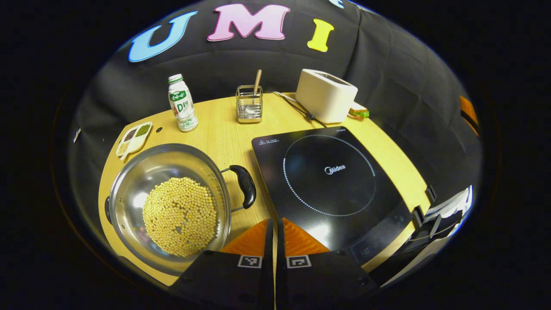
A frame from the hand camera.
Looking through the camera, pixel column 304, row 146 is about 11.0 in away.
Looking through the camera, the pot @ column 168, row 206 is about 7.7 in away.
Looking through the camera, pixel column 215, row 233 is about 7.2 in away.
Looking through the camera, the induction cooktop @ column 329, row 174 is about 9.3 in away.
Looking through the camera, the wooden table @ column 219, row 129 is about 15.1 in away.
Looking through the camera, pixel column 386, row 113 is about 30.2 in away.
